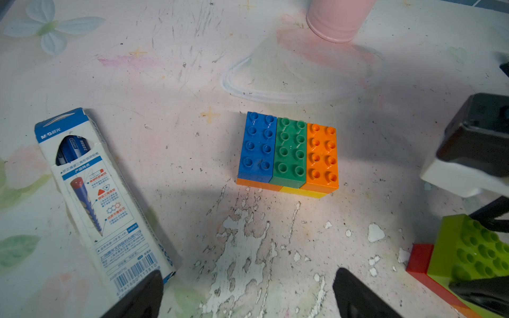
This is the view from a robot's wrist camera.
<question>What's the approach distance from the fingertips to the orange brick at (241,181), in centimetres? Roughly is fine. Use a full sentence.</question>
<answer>Counting only the direction the gripper points, the orange brick at (241,181) is ahead of the jaw tips by 10 centimetres.</answer>
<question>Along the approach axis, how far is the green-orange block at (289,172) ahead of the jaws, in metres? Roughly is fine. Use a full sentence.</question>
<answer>Along the gripper's pointing direction, the green-orange block at (289,172) lies ahead of the fingertips by 0.09 metres.</answer>
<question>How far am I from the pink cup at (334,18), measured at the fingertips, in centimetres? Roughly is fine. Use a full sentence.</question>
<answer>The distance separating the pink cup at (334,18) from the fingertips is 34 centimetres.</answer>
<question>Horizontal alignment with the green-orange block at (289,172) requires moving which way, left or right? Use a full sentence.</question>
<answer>To center on the green-orange block at (289,172), the arm must translate right.</answer>
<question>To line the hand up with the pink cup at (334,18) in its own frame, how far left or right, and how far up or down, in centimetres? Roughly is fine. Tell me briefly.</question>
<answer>Shift 13 centimetres to the right and 16 centimetres up.</answer>
